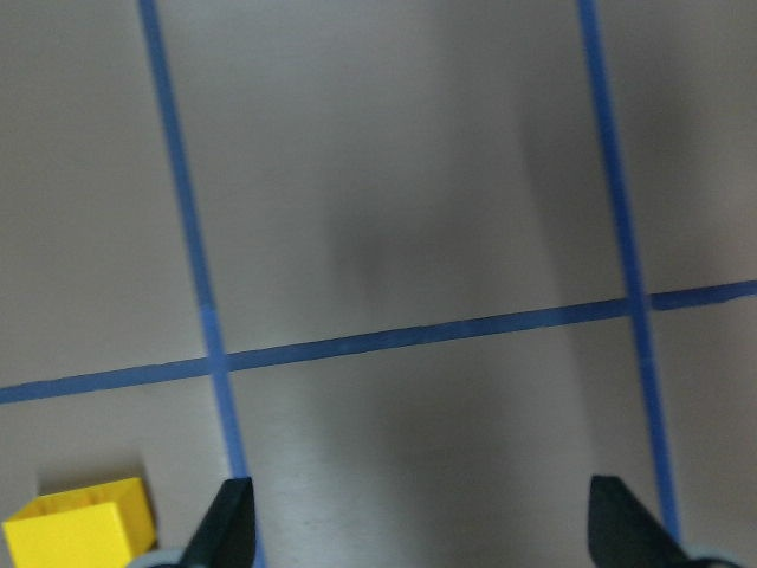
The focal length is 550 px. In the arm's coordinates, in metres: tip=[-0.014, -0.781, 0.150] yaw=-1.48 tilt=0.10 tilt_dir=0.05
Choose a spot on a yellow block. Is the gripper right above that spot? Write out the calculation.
Yellow block: pixel (98, 525)
Spot straight below the gripper: (405, 384)
Gap right in the picture: about -0.164 m
Gap up in the picture: about -0.067 m
Picture right, in the arm's axes = (cos(yaw), sin(yaw)) = (cos(-1.48), sin(-1.48)) = (0.091, -0.996)
Picture up, in the arm's axes = (-sin(yaw), cos(yaw)) = (0.996, 0.091)
Move = gap right * picture right + gap up * picture up = -0.164 * (0.091, -0.996) + (-0.067) * (0.996, 0.091) = (-0.082, 0.157) m
Goal = tip + move = (-0.014, -0.781) + (-0.082, 0.157) = (-0.096, -0.624) m
Length of the move = sqrt((-0.082)^2 + 0.157^2) = 0.177 m
Lined up (within 0.02 m)? 0.177 >= 0.02, so no
